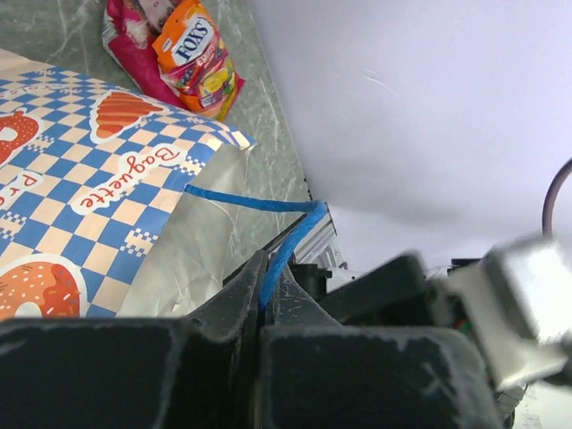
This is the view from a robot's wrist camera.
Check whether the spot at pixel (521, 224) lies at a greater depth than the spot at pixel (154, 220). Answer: yes
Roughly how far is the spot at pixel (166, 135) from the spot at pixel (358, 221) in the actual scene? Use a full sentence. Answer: Taking depth into account, the spot at pixel (166, 135) and the spot at pixel (358, 221) are 69.0 cm apart.
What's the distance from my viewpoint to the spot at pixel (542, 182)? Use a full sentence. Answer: Seen from the camera, the spot at pixel (542, 182) lies at a depth of 62.5 cm.
